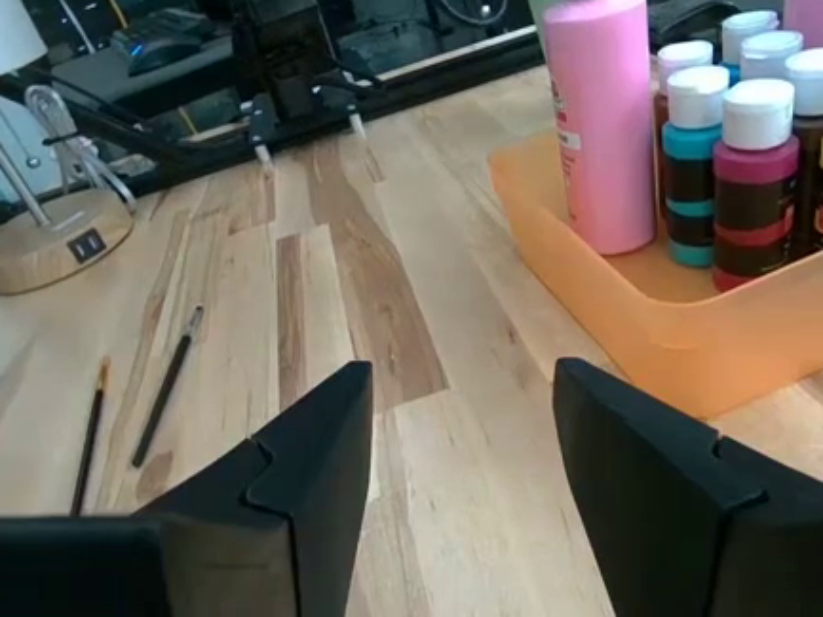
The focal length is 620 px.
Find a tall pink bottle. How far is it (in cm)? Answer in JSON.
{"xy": [599, 65], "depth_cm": 29.7}
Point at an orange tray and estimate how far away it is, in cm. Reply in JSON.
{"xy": [709, 348], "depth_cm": 22.4}
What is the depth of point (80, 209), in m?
0.590
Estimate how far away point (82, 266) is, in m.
0.550
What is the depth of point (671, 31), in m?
0.584
